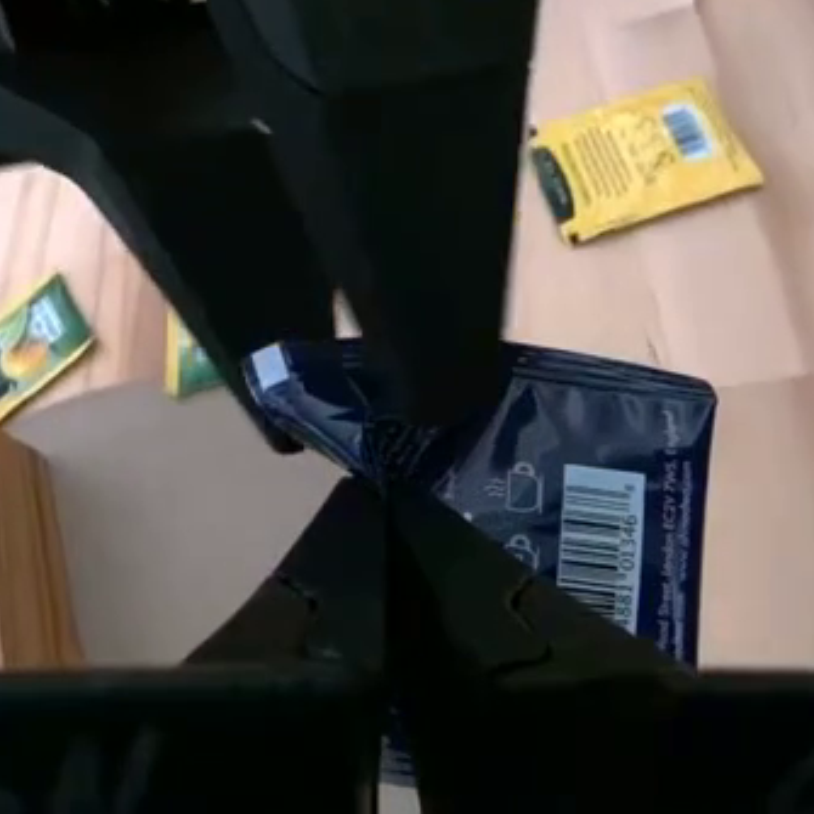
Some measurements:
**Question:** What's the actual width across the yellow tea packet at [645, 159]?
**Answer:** 7.7 centimetres

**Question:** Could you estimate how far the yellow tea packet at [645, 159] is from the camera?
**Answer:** 32.2 centimetres

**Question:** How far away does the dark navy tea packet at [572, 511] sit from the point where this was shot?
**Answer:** 11.2 centimetres

